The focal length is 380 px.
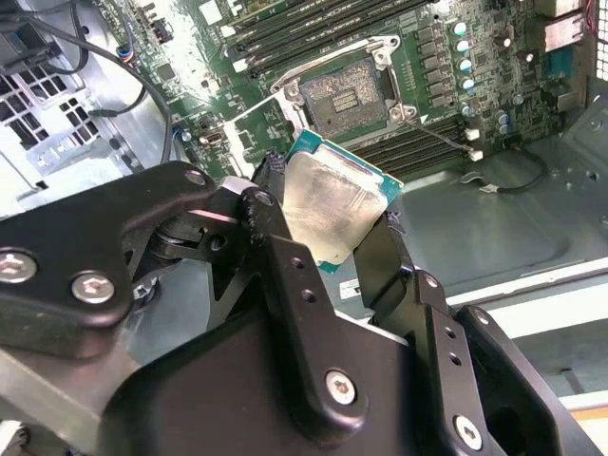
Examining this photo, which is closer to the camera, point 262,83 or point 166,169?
point 166,169

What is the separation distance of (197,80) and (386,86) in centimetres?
14.7

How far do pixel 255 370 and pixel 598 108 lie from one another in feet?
0.953

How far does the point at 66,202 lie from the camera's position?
0.073m

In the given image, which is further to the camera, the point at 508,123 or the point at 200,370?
the point at 508,123

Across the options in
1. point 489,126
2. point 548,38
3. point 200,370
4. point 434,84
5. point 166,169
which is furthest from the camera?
point 489,126

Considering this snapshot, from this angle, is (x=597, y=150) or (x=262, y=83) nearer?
(x=597, y=150)

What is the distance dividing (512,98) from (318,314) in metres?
0.298

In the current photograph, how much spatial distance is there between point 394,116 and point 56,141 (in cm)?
25.8

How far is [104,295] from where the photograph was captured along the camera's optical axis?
6.1cm

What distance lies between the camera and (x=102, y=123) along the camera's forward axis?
0.324m

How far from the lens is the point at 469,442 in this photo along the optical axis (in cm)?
6.5

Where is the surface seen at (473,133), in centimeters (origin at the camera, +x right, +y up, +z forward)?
(13.5, 7.3, 29.5)

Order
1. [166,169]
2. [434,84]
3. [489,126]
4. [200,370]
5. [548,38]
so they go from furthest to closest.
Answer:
[489,126]
[434,84]
[548,38]
[166,169]
[200,370]

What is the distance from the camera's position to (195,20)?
0.269 meters

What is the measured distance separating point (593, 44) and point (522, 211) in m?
0.115

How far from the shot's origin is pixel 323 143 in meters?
0.137

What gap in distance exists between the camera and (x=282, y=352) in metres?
0.068

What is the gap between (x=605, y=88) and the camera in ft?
0.802

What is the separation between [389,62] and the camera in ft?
0.914

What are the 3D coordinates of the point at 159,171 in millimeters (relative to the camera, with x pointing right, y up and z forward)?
(-37, 14, 98)

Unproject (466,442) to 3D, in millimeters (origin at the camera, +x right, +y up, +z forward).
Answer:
(28, -37, 64)

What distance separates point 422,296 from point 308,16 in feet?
0.755
